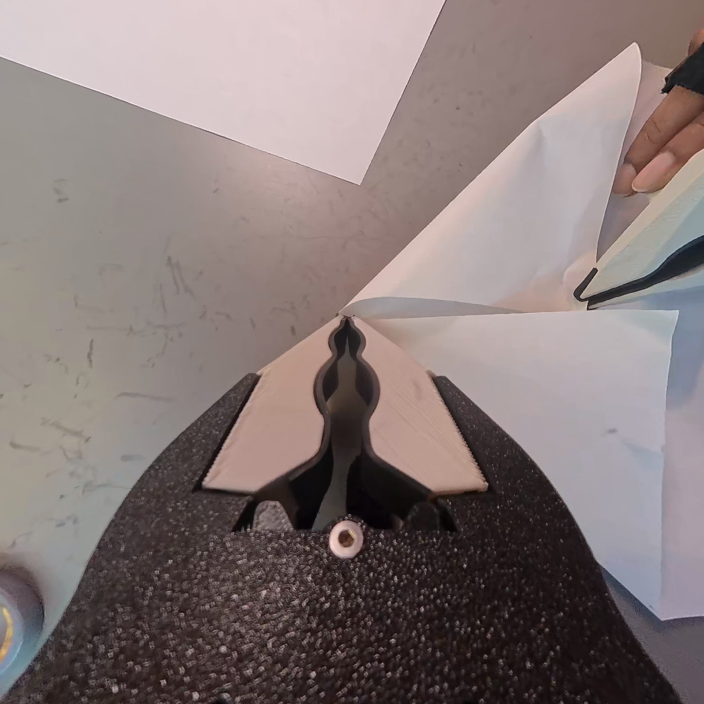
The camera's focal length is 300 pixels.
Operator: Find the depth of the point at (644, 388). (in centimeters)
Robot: 13.8
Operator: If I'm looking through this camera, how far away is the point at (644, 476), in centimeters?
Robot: 13.4
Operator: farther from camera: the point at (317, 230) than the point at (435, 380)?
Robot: Yes
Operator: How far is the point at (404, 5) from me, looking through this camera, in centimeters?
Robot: 19.4
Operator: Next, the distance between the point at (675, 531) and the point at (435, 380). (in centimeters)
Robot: 14.4
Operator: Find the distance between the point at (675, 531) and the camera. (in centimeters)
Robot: 13.4
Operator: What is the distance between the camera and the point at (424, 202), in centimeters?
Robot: 16.8
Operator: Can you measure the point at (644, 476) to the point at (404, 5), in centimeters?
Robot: 30.7
